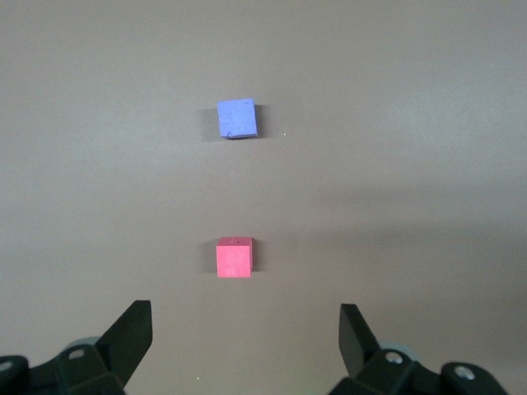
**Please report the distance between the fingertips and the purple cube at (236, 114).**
I estimate 42.8 cm.

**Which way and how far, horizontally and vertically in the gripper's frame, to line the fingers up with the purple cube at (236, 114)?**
Move the gripper 4.0 cm left and 17.4 cm up.

